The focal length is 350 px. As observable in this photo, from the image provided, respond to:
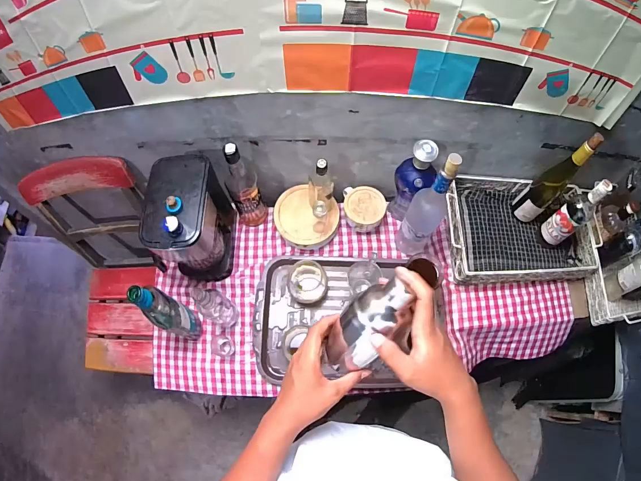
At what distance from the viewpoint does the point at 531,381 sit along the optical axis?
1238 millimetres

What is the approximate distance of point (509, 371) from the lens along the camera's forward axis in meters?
1.265

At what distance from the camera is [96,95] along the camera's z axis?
554 millimetres

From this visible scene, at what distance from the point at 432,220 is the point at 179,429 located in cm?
138.3

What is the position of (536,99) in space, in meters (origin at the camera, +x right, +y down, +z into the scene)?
(0.414, -0.274, 0.546)

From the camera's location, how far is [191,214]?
2.088 feet

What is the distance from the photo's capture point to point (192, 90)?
57.1 centimetres

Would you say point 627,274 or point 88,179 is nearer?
point 627,274

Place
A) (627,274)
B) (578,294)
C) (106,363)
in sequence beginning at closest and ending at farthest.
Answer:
(627,274), (578,294), (106,363)

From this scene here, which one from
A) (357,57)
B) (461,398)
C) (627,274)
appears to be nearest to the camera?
(461,398)

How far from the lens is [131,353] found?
103.7 cm

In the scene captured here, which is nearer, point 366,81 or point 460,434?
point 460,434

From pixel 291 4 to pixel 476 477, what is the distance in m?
0.671

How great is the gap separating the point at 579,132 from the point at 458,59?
405 mm

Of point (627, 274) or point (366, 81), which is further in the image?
point (627, 274)

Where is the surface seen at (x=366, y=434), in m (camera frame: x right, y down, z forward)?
(0.064, 0.299, 0.476)

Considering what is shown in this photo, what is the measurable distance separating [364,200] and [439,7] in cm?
49.9

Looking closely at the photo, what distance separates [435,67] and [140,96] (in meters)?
0.544

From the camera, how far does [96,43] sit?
1.440 ft

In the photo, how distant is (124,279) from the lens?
1.154 metres

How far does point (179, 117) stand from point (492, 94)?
2.034 feet

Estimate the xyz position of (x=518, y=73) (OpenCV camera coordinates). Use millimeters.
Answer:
(343, -295, 494)

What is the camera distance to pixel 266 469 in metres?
0.351
